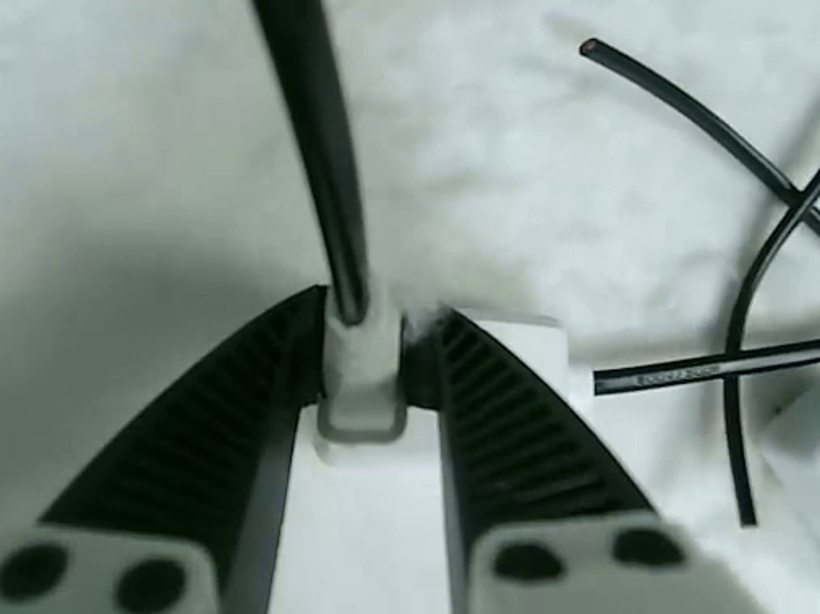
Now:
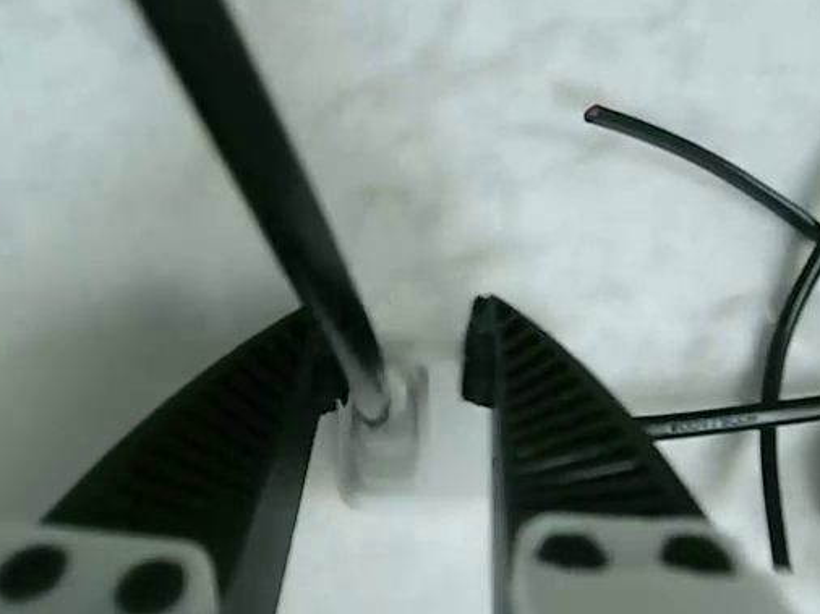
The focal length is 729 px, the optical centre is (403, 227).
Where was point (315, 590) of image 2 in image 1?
hidden
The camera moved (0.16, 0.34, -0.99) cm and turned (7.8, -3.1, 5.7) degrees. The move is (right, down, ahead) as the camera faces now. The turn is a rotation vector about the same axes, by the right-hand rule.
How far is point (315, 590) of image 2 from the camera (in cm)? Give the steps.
Same point in image 1: hidden, so can't triangulate
Depth ≈ 13.8 cm
